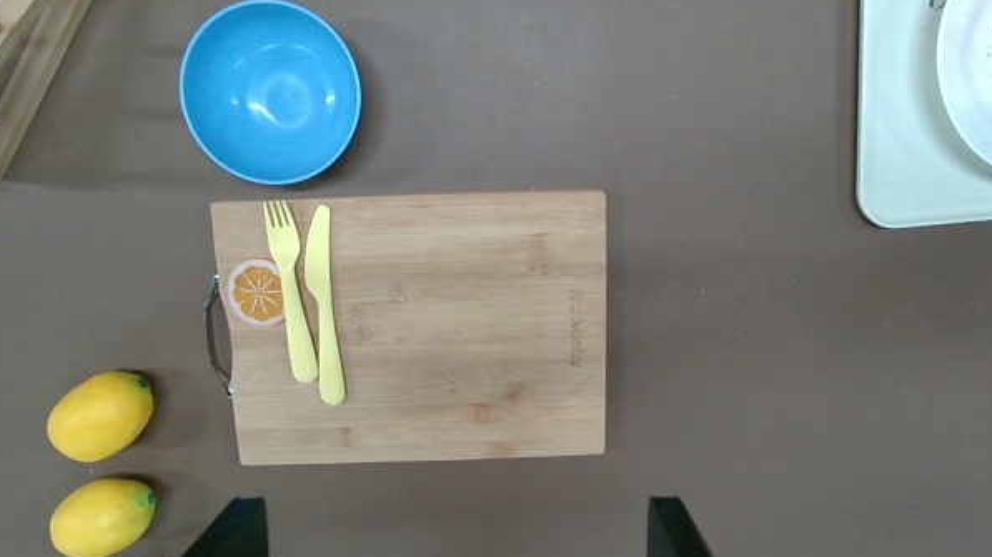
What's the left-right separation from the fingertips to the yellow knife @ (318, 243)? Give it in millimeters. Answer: Approximately 141 mm to the left.
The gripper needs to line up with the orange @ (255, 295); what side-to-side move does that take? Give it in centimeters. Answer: Something like 19.7 cm to the left.
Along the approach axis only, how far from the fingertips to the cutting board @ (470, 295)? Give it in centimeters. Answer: Looks like 38.9 cm.
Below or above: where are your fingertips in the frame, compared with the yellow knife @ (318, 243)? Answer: The fingertips appear below the yellow knife @ (318, 243) in the frame.
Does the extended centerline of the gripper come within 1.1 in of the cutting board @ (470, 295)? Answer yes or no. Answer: yes
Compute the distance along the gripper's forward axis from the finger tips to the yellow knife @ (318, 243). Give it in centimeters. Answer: Close to 37.9 cm.
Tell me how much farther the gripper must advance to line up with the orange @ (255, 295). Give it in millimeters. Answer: 383 mm ahead.
